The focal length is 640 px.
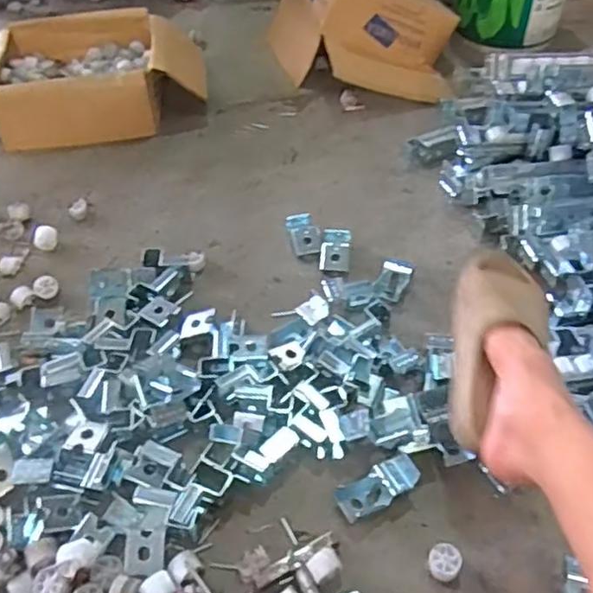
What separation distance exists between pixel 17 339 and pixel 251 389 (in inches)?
13.90

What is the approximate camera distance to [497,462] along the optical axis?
0.663 m

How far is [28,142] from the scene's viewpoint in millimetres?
1316

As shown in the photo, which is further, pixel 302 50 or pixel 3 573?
pixel 302 50

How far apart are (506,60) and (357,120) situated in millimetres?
371

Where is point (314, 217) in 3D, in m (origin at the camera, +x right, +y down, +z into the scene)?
(0.033, -0.145, 1.180)

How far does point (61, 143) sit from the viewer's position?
133.2 centimetres

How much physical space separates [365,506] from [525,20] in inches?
49.95

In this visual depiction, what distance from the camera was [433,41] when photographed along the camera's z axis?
147.5 centimetres

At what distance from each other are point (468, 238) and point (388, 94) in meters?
0.464

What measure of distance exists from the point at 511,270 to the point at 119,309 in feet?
1.890

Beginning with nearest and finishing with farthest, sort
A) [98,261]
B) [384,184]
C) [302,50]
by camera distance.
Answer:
[98,261] < [384,184] < [302,50]

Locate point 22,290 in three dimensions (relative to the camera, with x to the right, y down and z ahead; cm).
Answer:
(-43.5, -0.9, 103.6)

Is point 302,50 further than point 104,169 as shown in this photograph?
Yes

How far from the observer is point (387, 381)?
909 mm

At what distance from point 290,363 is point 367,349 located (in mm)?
116

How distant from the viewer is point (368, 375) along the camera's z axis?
2.824 feet

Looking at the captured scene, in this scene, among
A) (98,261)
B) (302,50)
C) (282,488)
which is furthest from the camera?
(302,50)

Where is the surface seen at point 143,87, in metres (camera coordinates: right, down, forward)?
(-0.311, -0.423, 1.306)

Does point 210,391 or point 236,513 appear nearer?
point 236,513

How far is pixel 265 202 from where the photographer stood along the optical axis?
47.58 inches

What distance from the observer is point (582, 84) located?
1.046 m

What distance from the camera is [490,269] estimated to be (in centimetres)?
79.8
